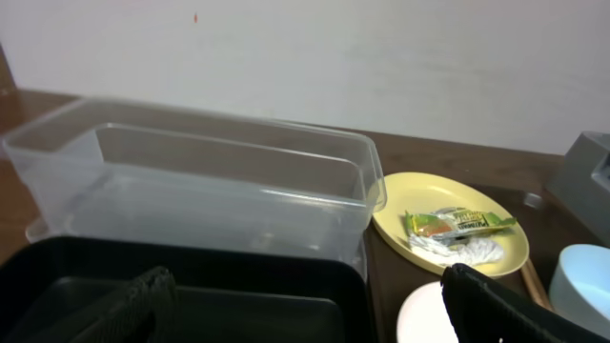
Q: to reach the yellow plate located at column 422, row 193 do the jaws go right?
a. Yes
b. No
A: a
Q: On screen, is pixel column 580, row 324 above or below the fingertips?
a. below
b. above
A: a
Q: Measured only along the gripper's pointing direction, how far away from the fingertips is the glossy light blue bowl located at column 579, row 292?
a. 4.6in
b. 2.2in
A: a
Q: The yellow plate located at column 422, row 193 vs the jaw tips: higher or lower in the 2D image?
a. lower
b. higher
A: b
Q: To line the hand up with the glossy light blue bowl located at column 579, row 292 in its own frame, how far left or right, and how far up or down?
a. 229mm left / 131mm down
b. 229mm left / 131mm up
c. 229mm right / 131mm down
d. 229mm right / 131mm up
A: c
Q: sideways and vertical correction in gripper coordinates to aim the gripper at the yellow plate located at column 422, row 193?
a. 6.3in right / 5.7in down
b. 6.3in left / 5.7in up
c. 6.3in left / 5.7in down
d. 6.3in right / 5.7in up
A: a
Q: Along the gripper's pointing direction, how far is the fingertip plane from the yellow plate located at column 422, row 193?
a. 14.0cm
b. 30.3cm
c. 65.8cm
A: b
